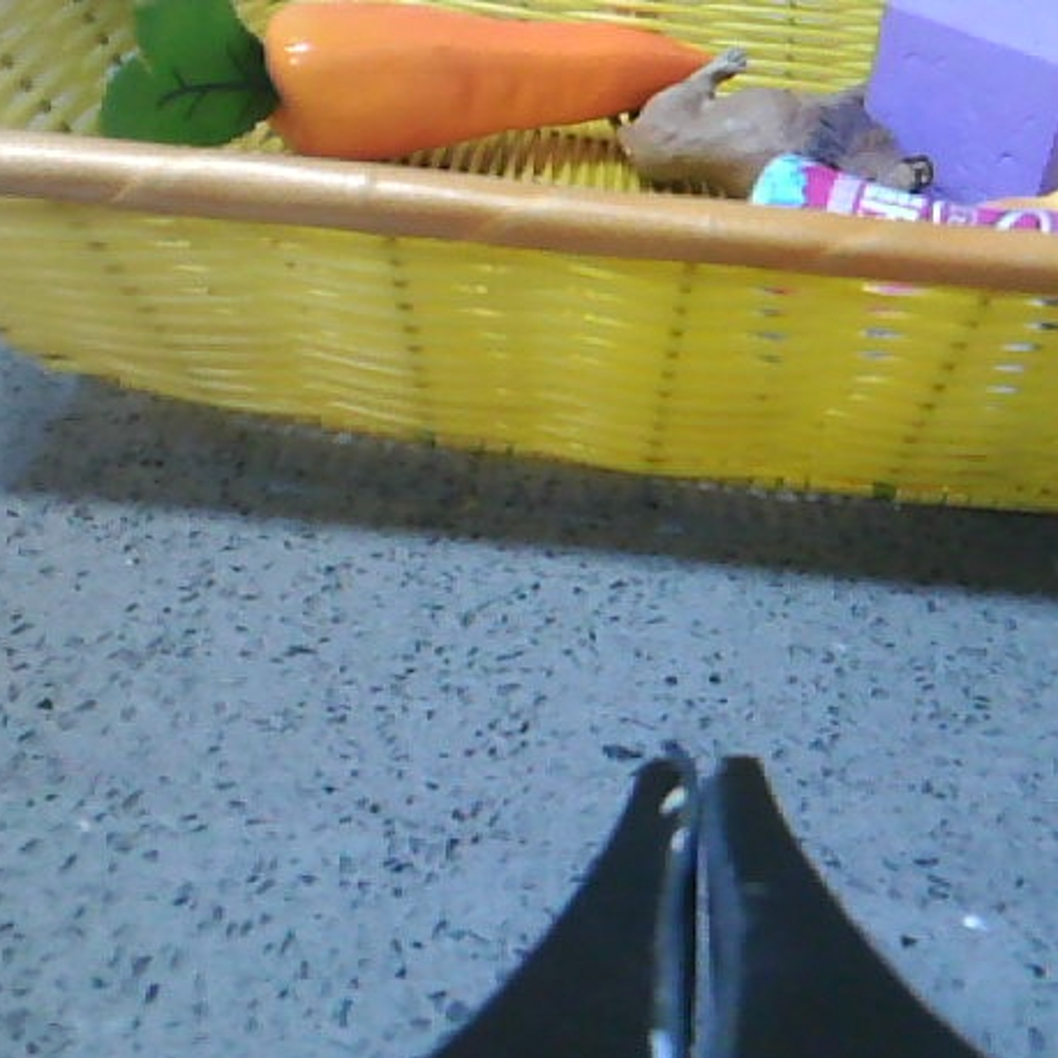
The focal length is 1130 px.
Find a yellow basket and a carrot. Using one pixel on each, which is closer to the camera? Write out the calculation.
Yellow basket: pixel (493, 294), depth ≈ 17.6 cm
Carrot: pixel (375, 79), depth ≈ 30.5 cm
Compare the depths: 17.6 < 30.5
Answer: yellow basket
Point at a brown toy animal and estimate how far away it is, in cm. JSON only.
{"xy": [694, 137], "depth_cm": 33.1}
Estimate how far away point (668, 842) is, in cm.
9.4
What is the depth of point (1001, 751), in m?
0.186
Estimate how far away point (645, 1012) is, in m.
0.071
